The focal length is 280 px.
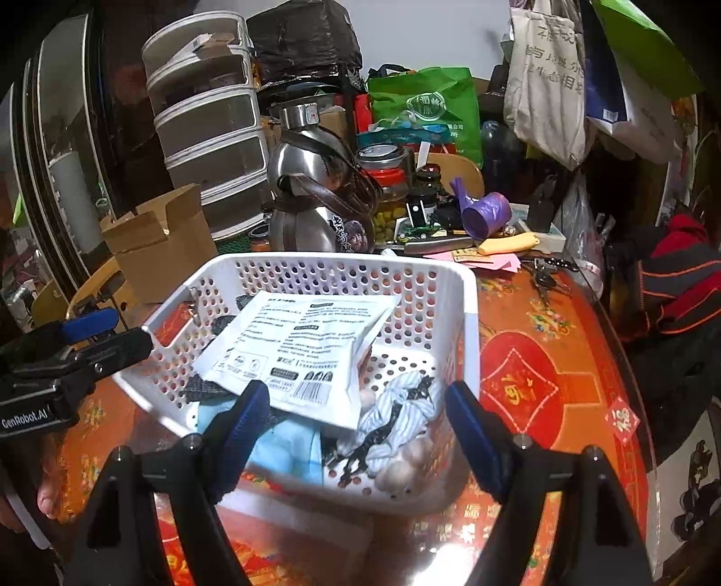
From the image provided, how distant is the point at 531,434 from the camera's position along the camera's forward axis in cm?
21.7

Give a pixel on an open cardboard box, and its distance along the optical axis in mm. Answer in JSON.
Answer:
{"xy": [157, 238], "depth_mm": 371}

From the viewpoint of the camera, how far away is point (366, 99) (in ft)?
2.66

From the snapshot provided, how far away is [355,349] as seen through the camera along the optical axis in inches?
7.16

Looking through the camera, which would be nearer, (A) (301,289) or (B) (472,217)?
(A) (301,289)

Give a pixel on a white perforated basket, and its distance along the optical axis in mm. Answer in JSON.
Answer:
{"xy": [464, 325], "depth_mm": 181}

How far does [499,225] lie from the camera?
438mm

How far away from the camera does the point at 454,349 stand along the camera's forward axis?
0.739 feet

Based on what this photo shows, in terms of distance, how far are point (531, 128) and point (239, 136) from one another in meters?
0.65

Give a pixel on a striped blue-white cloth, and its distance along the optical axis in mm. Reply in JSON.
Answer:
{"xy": [405, 412], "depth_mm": 208}

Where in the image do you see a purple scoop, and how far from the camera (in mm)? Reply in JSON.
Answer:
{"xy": [482, 211], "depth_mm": 423}

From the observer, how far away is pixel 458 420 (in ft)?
0.32

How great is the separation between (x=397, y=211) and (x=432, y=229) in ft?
0.23

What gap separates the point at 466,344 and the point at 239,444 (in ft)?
0.47

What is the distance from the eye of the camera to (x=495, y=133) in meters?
0.73

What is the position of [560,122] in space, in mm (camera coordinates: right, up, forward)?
(447, 411, 376)

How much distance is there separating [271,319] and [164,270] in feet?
1.15

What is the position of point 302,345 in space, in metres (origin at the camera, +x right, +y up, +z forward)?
(-0.040, -0.027, 0.199)

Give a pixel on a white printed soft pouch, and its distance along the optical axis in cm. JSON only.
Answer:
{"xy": [306, 347], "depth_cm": 19.8}

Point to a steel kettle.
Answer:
(315, 198)

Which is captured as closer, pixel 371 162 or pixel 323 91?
pixel 371 162

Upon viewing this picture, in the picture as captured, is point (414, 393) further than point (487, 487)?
Yes

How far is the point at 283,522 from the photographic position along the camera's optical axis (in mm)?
176
